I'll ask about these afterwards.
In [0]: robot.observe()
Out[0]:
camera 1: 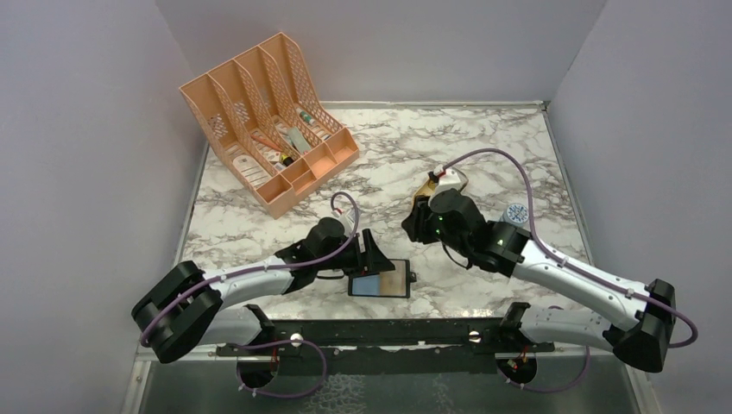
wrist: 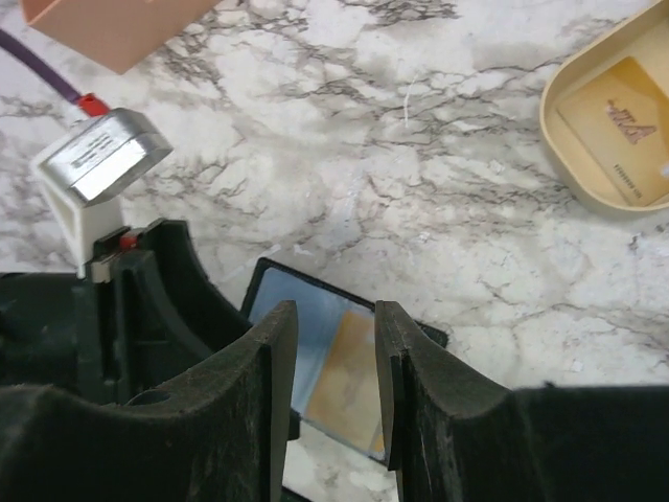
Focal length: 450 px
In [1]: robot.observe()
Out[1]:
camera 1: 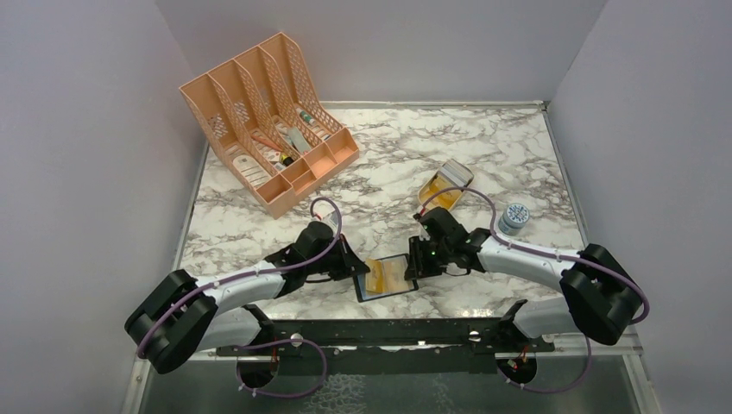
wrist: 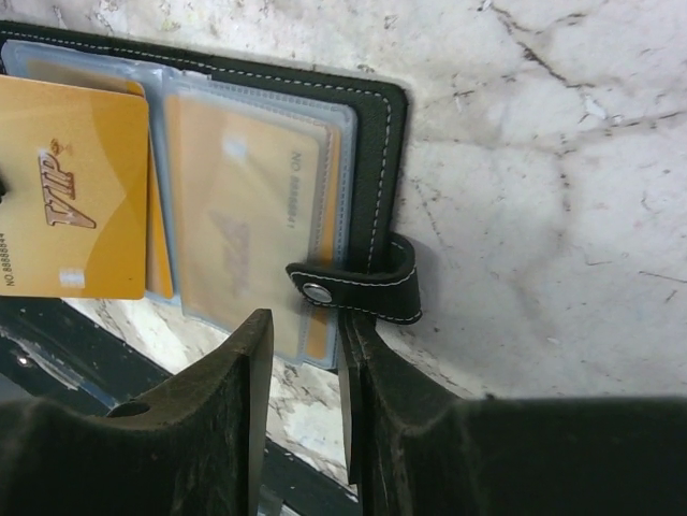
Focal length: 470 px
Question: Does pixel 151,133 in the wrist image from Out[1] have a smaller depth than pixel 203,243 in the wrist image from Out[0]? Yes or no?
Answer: yes

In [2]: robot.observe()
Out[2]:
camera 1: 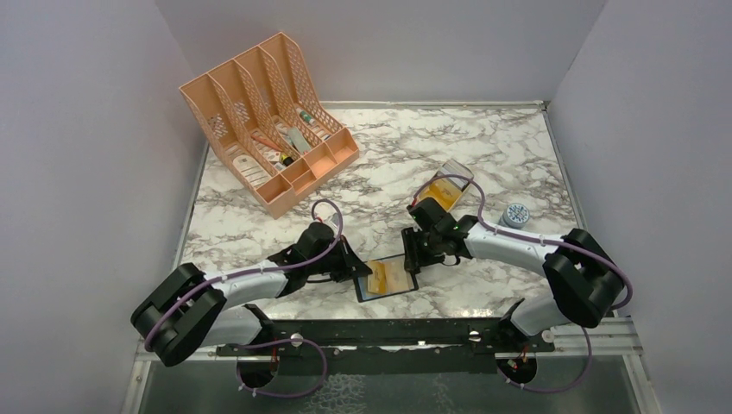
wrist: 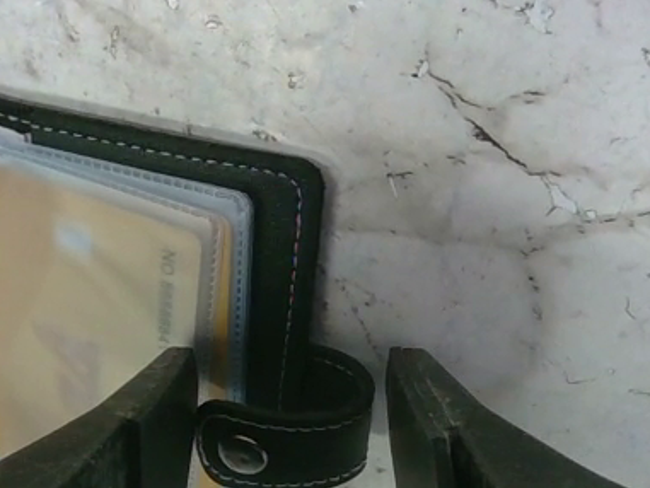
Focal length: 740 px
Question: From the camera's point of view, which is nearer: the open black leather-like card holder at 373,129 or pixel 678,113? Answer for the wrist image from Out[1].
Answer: pixel 678,113

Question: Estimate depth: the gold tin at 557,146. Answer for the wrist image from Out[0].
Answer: roughly 291 millimetres

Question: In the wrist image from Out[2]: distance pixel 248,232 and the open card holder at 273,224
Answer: roughly 5 millimetres

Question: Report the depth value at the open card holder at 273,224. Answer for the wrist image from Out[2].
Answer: roughly 137 millimetres

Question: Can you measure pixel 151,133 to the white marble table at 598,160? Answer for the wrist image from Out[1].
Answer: roughly 128 millimetres

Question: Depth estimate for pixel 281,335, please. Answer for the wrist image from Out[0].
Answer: roughly 116 millimetres

